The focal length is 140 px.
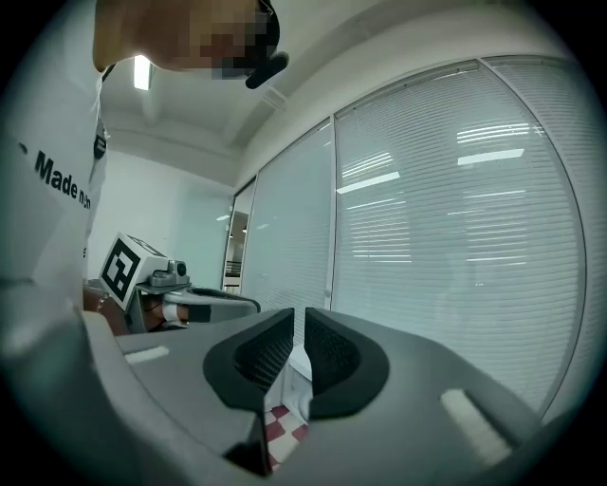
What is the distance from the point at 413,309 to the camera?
446 millimetres

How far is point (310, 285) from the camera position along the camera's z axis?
839 millimetres

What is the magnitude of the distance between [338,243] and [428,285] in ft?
1.50

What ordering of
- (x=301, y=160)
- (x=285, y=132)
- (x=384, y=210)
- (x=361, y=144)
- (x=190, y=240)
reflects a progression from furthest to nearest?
(x=190, y=240)
(x=285, y=132)
(x=301, y=160)
(x=361, y=144)
(x=384, y=210)

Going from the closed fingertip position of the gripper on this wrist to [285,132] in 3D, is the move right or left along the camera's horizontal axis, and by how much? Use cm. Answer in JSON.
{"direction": "left", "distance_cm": 20.0}

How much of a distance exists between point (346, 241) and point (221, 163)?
2897mm

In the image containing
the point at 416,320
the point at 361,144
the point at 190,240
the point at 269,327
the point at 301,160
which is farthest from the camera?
the point at 190,240

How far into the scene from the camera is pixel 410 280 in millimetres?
481

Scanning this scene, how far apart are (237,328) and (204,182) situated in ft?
9.72

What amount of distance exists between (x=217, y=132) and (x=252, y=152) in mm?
1052

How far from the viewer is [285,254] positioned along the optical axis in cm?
107.4

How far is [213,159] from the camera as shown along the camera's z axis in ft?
7.48

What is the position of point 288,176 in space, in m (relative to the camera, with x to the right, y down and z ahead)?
(-0.134, -0.595, 1.237)

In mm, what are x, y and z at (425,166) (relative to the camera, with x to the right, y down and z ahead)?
(540, -331, 479)

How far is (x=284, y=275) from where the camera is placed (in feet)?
3.42

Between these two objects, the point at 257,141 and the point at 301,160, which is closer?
the point at 301,160

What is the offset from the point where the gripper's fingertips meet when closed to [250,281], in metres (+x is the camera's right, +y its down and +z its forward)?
(-0.543, 0.368, 1.316)

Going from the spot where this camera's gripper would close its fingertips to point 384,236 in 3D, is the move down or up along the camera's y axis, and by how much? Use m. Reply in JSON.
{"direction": "up", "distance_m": 0.073}

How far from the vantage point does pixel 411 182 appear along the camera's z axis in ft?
1.73

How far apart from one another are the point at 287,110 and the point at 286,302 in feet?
7.70

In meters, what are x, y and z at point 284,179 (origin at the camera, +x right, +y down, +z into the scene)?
(-0.183, -0.579, 1.284)

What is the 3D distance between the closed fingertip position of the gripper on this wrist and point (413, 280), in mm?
580

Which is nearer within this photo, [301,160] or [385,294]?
[385,294]

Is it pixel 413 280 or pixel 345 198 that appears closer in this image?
pixel 413 280

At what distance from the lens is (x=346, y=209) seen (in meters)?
0.76

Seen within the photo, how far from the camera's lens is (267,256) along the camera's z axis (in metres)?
1.25

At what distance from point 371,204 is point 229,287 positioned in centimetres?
266.3
